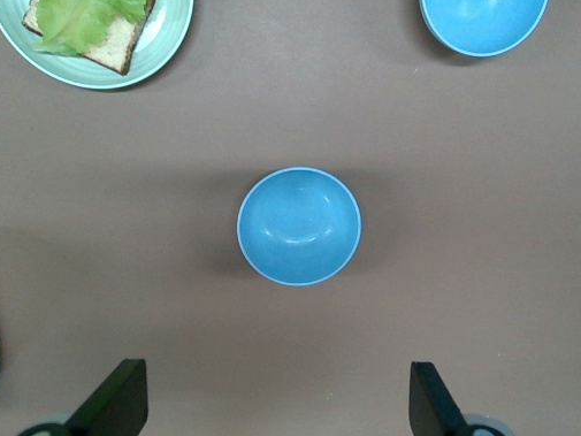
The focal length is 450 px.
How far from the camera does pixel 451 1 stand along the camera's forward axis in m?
0.469

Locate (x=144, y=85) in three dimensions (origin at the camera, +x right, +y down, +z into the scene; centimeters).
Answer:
(-15.9, -14.4, 48.6)

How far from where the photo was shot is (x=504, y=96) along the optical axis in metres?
0.504

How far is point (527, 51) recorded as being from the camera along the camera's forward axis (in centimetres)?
49.0

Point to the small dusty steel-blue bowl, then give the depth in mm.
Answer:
(298, 227), 526 mm

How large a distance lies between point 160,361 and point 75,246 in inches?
7.08

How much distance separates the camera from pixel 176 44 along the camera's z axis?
0.456 m

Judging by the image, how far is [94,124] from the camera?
496 mm

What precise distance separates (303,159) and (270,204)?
0.064 m

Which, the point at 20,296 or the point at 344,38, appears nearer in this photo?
the point at 344,38

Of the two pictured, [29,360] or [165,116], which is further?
[29,360]

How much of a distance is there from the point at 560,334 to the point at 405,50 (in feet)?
1.435

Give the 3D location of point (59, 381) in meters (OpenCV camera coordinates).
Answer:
(-0.294, 0.208, 0.583)

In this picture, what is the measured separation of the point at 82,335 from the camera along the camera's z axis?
1.859 ft

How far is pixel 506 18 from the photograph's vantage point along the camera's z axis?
465 mm

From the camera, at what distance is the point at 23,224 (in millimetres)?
524

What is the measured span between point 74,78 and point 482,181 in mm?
473

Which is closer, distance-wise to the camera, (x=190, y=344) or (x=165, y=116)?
(x=165, y=116)
